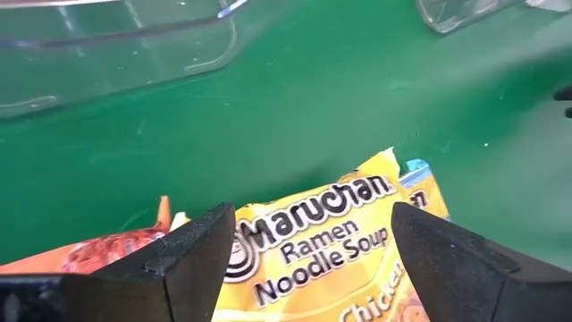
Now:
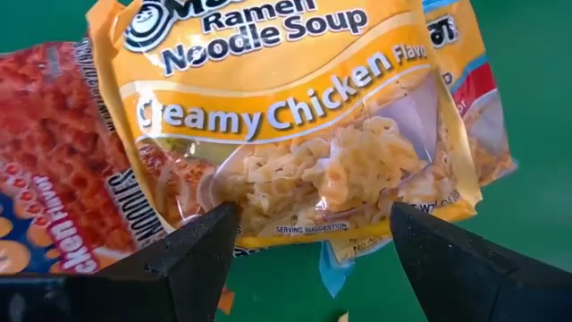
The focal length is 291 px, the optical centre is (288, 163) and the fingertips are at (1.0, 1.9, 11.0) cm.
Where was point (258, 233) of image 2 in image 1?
out of view
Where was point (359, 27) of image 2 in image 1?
[385, 241]
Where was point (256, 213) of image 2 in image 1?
out of view
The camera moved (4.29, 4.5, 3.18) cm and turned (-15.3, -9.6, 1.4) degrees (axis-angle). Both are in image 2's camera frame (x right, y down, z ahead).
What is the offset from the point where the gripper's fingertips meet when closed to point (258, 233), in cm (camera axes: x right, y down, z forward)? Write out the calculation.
Match in image 1: out of view, so can't triangulate
Estimated depth: about 10.7 cm
Right of the camera = (x - centre x) * depth / focal length = (258 - 288) * 10.7 / 291 = -1.1 cm
Down from the camera = (y - centre y) * depth / focal length = (233 - 163) * 10.7 / 291 = 2.6 cm
Offset = (right, down, depth) - fingertips = (-1.1, 2.6, 10.7) - (1.0, 1.9, 11.0) = (-2.1, 0.7, -0.3) cm
Is that point where the fingertips would close? maybe
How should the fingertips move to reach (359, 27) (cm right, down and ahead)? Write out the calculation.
Match in image 1: (385, 241)
Lens distortion: small
With the camera's turn undone = (385, 241) rotated by (15.3, 9.6, -1.4) degrees = (440, 161)
Parallax in y = 161 - 27 = 134 px
Pixels from centre = 161 - 163 = -2 px
Depth = (focal length * move down - pixels from centre * move ahead) / parallax = (291 * 4.5 - (-2) * 3.18) / 134 = (1309.5 - (-6.36)) / 134 = 1315.86 / 134 = 9.8 cm
Right of the camera = (x - centre x) * depth / focal length = (359 - 288) * 9.8 / 291 = 2.4 cm
Down from the camera = (y - centre y) * depth / focal length = (27 - 163) * 9.8 / 291 = -4.6 cm
Offset = (right, down, depth) - fingertips = (2.4, -4.6, 9.8) - (1.0, 1.9, 11.0) = (1.4, -6.5, -1.2) cm
Is that point where the fingertips would close? no
